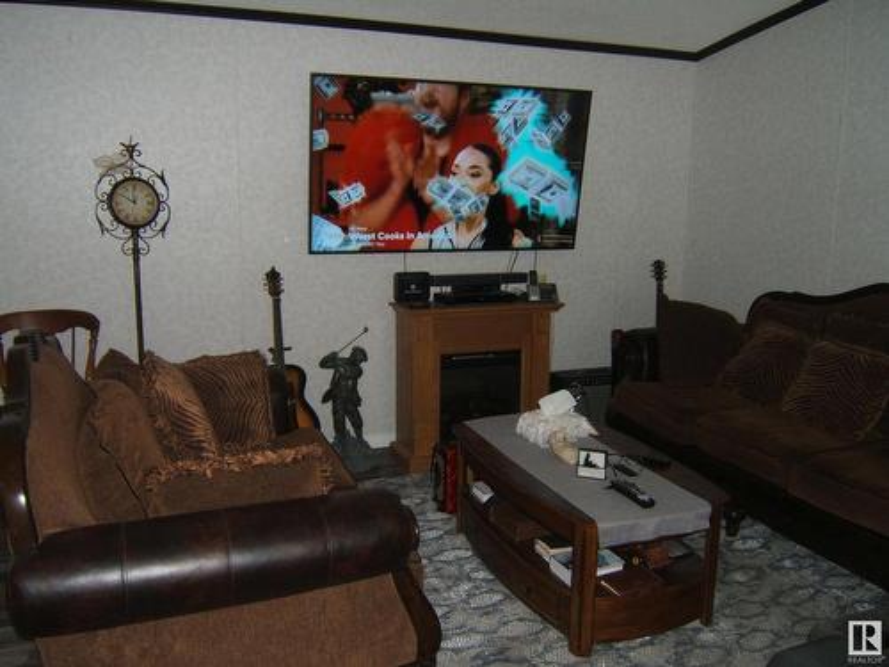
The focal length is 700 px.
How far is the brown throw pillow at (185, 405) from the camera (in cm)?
229.5
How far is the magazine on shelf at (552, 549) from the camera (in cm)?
257.6
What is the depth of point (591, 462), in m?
2.660
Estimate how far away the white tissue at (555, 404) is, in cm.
303.7
